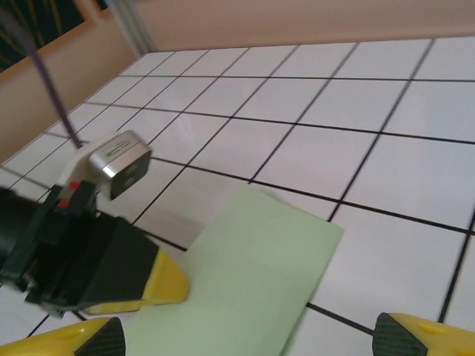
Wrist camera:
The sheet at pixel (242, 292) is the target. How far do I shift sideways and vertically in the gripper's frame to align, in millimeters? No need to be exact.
Left 2 mm and down 99 mm.

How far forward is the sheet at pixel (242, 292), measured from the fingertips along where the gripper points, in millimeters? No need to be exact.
Around 135 mm.

